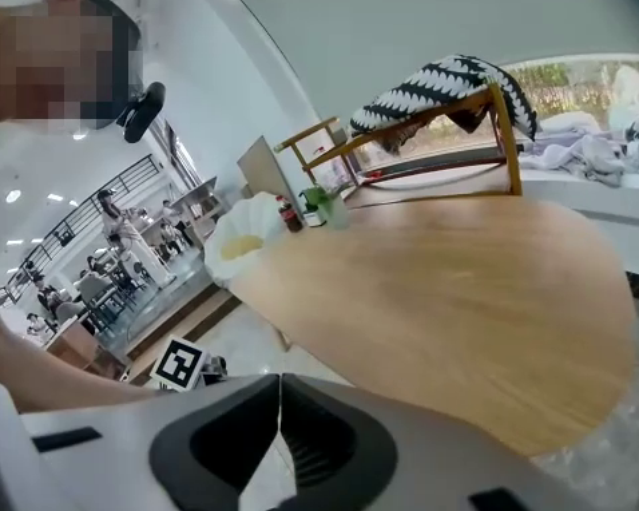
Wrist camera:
(1) Is the surface at <129, 159> or the surface at <424, 365> the nearer one? Format: JSON
Solution: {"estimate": "surface at <424, 365>"}
(2) Depth of the surface at <322, 273> from the viewer? I need it in m. Format: JSON
Solution: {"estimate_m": 0.45}
(3) What's the depth of the surface at <326, 339> in this frame? I need it in m. Format: JSON
Solution: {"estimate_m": 0.29}
